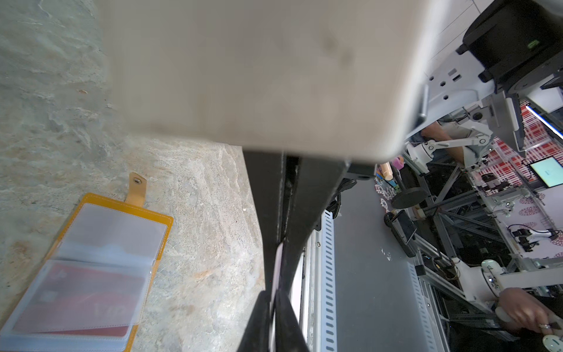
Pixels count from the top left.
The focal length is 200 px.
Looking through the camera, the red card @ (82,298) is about 8 inches away.
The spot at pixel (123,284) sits 9 inches from the camera.
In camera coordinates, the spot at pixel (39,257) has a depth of 8 inches.
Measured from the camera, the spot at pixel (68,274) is 8 inches away.
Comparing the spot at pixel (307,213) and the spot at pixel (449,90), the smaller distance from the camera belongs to the spot at pixel (307,213).
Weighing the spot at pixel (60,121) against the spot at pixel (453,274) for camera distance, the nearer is the spot at pixel (60,121).
